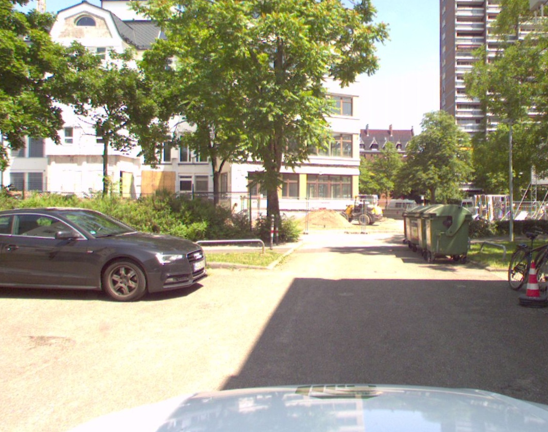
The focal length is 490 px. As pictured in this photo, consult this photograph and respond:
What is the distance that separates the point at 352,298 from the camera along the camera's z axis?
7564 millimetres

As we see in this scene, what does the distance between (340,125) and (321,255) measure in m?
36.6

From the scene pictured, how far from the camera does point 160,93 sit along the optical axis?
1882 centimetres

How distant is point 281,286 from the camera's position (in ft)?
28.8

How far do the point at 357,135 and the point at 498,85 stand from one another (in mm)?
32782

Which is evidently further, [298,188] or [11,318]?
[298,188]

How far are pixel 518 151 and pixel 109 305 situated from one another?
19696mm

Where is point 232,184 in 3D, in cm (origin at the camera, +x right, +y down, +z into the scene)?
(-342, -287, 4537)

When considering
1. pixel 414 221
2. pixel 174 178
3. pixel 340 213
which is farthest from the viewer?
pixel 174 178

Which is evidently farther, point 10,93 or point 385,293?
point 10,93

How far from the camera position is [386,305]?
694cm

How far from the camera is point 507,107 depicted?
1939 cm

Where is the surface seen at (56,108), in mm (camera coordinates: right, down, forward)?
(-7553, -3803, 18435)

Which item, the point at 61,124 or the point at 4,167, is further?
the point at 61,124

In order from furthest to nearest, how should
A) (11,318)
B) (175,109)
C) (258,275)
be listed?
(175,109)
(258,275)
(11,318)

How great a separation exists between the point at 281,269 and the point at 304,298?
3.32 meters

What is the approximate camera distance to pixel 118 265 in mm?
7701

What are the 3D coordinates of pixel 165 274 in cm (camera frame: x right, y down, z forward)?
(-157, 86, 766)

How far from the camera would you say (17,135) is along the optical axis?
1938 cm

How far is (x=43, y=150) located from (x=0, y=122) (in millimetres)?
39990

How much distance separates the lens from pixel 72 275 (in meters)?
7.85

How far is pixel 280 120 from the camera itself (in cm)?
1641

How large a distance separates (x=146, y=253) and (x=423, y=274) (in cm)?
546
